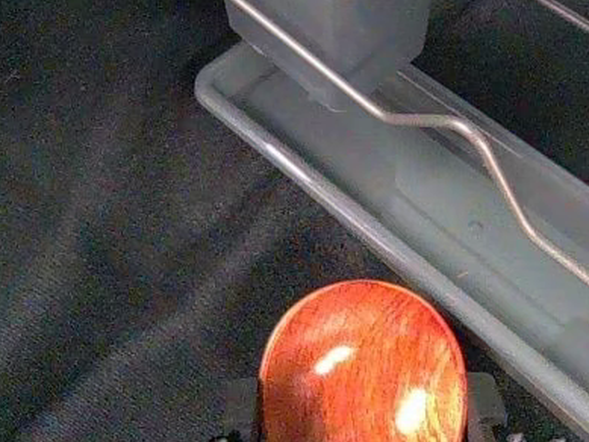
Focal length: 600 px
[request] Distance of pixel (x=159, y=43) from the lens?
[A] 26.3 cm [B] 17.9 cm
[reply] [A]
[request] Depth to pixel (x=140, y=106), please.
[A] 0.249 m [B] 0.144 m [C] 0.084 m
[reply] [A]
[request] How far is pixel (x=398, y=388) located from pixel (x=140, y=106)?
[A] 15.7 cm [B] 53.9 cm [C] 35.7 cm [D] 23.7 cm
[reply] [A]
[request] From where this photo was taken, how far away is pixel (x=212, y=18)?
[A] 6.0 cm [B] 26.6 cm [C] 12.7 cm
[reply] [B]
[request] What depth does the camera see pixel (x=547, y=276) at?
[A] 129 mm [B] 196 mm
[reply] [B]
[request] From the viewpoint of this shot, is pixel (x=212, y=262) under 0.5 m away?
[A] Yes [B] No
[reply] [A]
